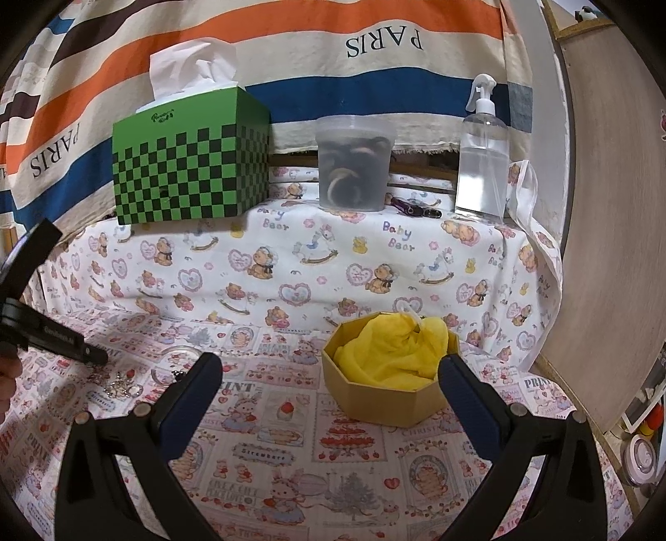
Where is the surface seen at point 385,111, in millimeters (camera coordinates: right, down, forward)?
(70, -219, 272)

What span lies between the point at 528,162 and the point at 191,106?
0.40 m

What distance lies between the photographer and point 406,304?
0.29 m

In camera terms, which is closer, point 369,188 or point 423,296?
point 369,188

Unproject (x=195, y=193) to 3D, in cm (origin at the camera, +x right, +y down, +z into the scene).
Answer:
(-13.6, -8.7, 22.0)

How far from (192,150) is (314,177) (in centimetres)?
17.9

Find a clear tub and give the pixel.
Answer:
(354,166)

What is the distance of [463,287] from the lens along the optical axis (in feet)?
0.89

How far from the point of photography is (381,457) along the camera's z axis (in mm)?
151

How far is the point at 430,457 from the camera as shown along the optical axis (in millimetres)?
145

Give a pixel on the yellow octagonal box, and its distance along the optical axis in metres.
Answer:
(374, 410), 0.174 metres

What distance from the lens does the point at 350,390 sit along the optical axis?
0.17 metres

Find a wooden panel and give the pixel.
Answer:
[616, 208]

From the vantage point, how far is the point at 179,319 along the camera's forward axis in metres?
0.30

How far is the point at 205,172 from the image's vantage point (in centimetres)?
21.0

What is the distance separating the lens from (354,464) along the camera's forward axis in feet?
0.48

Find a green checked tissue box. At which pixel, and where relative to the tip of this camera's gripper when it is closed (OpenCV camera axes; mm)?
(191, 166), offset (-140, -149, 78)

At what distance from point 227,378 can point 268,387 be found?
0.04 m

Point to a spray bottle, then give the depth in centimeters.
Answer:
(483, 158), 25.8 centimeters

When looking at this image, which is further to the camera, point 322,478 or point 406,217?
point 406,217

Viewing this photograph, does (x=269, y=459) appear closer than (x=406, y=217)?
Yes

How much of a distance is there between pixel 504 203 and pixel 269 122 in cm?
33.6
